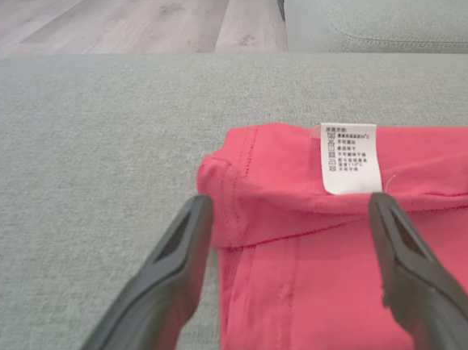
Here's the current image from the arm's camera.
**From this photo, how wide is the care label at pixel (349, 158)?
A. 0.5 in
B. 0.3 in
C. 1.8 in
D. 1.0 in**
D.

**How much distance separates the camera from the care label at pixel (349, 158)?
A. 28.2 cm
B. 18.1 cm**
B.

